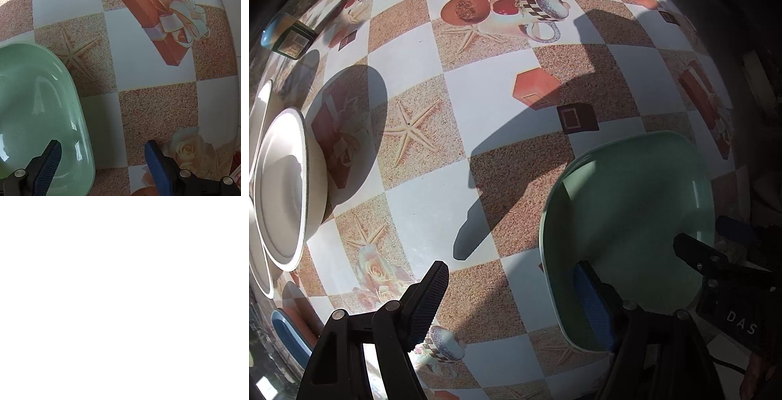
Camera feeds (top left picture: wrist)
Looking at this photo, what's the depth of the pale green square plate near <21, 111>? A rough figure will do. 14 cm.
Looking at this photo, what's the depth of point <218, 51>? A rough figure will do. 14 cm.
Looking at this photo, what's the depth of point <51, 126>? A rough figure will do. 14 cm.
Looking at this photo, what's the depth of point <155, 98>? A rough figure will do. 14 cm.
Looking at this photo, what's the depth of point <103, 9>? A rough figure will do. 13 cm.
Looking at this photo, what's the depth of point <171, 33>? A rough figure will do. 14 cm.
